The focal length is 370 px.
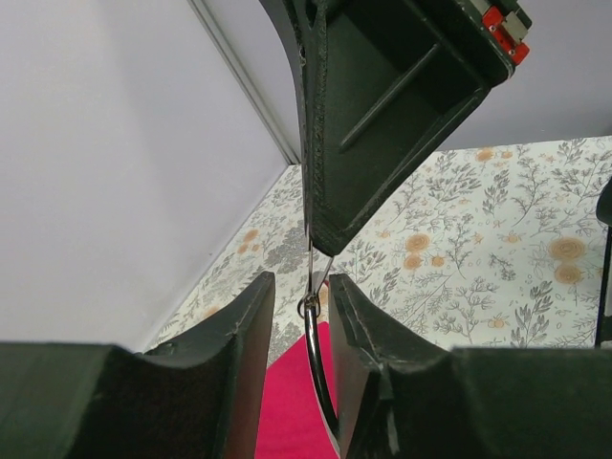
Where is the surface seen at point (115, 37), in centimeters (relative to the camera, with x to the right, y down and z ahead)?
(-36.2, -36.9, 68.8)

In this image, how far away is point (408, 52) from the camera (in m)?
0.131

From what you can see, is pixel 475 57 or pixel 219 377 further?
pixel 475 57

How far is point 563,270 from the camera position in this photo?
0.457 meters

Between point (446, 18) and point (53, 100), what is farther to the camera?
point (53, 100)

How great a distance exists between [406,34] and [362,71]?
0.019m

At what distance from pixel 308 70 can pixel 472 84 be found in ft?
0.186

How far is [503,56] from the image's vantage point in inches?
4.64

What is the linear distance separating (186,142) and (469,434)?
863mm

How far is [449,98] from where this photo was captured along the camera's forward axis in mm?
132

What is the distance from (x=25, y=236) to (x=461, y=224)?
71.0 cm

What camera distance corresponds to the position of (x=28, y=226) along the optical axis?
2.000 feet

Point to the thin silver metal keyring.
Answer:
(318, 382)

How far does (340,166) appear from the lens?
5.05 inches

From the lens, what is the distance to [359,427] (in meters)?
0.066

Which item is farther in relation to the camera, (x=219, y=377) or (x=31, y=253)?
(x=31, y=253)

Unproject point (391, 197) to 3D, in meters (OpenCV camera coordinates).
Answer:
(0.160, -0.072, 0.715)

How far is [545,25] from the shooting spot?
0.550 meters
